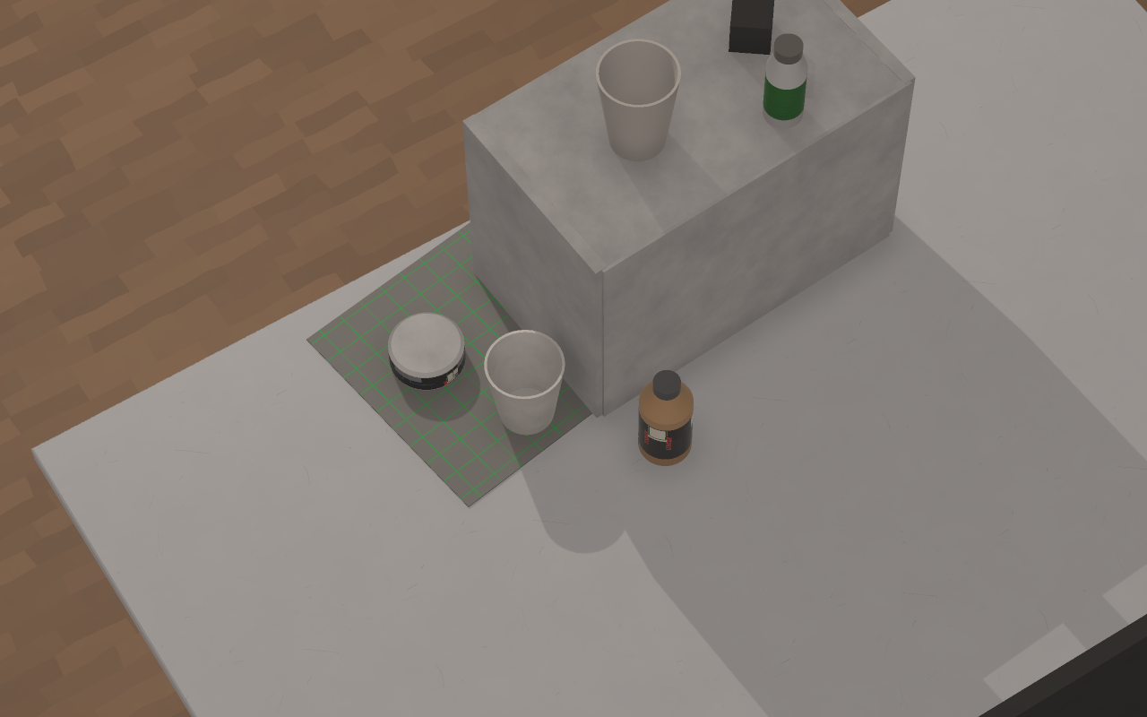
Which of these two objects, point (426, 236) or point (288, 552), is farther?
point (426, 236)

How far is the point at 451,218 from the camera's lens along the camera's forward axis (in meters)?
4.387

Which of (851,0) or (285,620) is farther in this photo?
(851,0)

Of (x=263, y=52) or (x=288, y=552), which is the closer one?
(x=288, y=552)

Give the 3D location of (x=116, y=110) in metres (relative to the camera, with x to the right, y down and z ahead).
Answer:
(-0.718, -0.389, 4.499)

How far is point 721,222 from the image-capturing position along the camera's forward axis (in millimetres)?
2994

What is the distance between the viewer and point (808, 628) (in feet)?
9.924

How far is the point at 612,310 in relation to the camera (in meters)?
2.985

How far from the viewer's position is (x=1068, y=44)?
342.2cm

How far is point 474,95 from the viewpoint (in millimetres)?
4507

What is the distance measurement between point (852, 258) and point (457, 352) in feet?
1.538

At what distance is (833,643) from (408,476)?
49.8cm

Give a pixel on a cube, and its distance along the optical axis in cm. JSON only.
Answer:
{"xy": [751, 26], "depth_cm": 301.7}

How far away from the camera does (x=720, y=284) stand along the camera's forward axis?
3098 mm

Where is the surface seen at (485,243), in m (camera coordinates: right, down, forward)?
(-0.097, -0.127, 3.166)

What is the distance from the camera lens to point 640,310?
3.025 m

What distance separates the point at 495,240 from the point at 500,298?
0.114m

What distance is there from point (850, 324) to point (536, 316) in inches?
14.14
